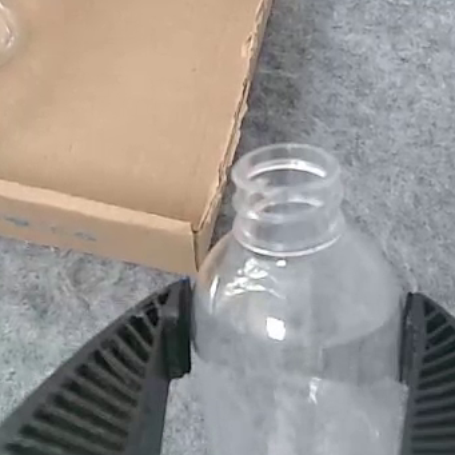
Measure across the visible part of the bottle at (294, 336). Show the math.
True size ≈ 4.5 cm
Edge pixels: (194, 336), (398, 336)
Size in pixels = 398 − 194 = 204 px
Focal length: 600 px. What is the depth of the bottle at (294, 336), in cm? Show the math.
Distance from the camera = focal length × true size / size in pixels = 600 × 4.5 / 204 = 13.2 cm
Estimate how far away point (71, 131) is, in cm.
27.2
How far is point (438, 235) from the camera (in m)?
0.259
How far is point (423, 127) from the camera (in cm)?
28.1
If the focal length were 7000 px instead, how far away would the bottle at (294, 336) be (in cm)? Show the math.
Distance from the camera = focal length × true size / size in pixels = 7000 × 4.5 / 204 = 154.4 cm
